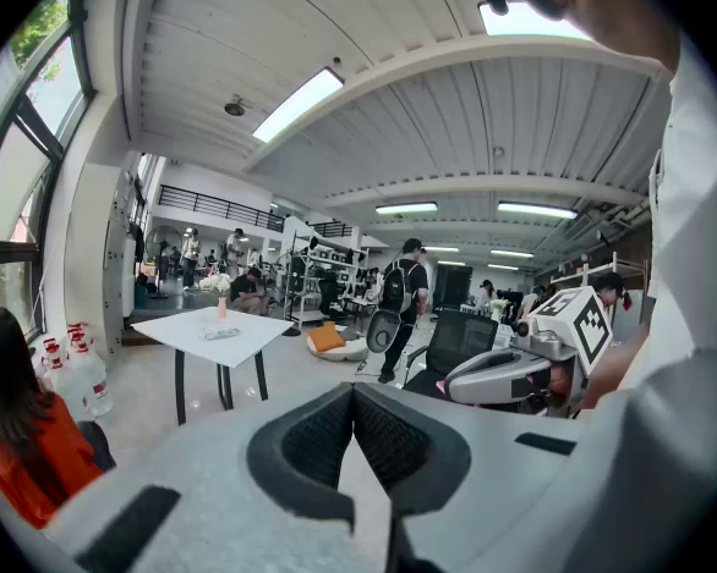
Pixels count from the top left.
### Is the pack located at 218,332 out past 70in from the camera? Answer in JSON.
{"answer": false}

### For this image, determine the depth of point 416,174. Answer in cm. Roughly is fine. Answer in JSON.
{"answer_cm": 270}

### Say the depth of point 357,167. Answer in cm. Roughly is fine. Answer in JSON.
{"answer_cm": 279}

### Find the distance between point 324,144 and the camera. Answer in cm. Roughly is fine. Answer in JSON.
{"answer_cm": 222}

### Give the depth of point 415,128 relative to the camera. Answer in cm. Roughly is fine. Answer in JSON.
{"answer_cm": 174}

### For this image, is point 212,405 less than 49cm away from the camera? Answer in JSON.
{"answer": false}

